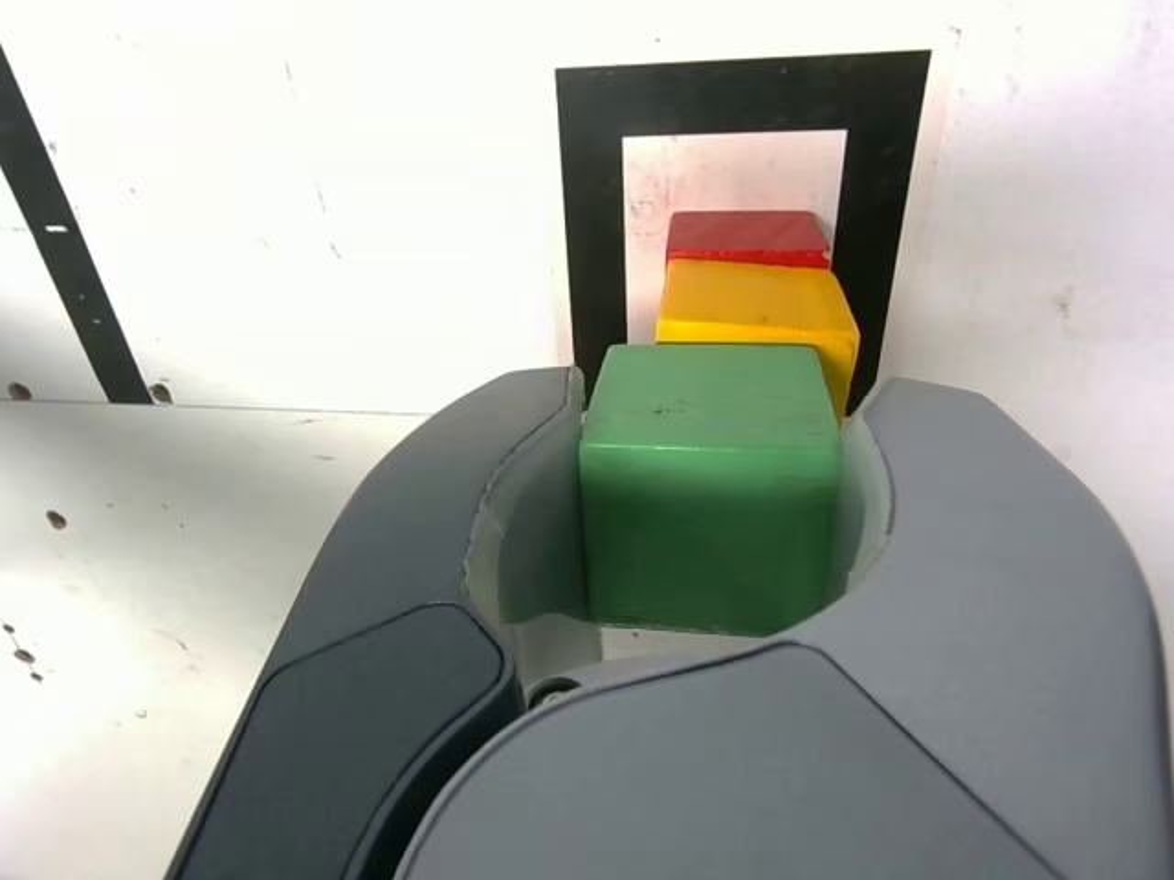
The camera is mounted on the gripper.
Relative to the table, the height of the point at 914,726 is 0.18 m.
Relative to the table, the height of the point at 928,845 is 0.19 m.
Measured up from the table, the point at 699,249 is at 0.04 m.
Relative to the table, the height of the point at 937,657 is 0.17 m.
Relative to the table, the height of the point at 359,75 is 0.00 m.
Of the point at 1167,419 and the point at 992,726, the point at 1167,419 is lower.
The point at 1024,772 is 0.18 m above the table.
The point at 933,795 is 0.18 m above the table.
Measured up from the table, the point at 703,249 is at 0.04 m.
